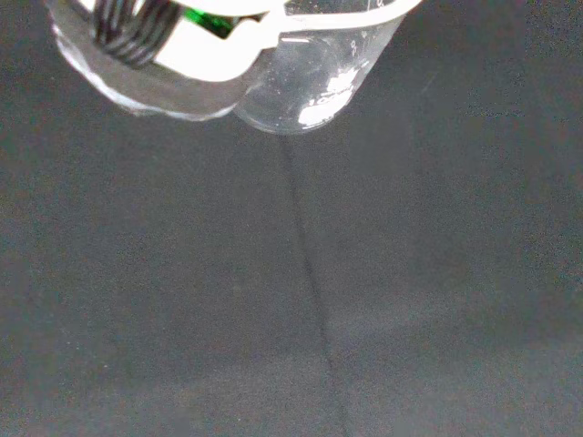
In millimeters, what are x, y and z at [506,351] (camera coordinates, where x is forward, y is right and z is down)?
(388, 147, 92)

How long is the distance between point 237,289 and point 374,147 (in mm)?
145

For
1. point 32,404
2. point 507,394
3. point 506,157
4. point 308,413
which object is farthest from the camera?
point 506,157

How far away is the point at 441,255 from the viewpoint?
395 mm

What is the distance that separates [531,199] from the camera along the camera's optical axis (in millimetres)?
427

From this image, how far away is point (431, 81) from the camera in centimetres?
42.8

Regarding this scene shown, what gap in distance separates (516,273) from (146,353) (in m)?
0.263

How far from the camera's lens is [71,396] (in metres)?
0.310

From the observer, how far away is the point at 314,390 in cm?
34.6

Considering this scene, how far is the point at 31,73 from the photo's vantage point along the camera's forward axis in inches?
13.72

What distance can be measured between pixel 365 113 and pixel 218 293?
0.170m

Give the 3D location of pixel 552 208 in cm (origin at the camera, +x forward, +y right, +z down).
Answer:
(43.1, 19.8, -0.9)

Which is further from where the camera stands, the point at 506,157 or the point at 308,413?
the point at 506,157

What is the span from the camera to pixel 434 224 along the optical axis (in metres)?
0.399

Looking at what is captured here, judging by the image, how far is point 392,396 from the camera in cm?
35.7

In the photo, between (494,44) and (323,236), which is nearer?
(323,236)

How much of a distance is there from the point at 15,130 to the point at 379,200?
0.237 m

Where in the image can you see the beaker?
(314, 76)
